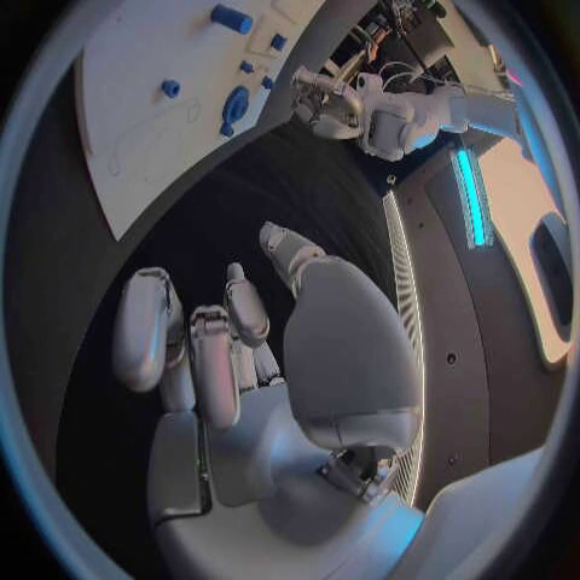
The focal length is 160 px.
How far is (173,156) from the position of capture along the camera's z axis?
0.544ft

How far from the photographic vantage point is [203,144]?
0.215m

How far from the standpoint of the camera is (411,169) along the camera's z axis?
6.838ft

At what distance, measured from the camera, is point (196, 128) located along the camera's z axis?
171mm

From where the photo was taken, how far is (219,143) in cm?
25.9

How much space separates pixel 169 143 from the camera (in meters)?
0.143

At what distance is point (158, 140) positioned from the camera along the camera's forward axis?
0.124 meters

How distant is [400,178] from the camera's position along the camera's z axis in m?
2.285

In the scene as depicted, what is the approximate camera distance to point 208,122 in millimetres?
186
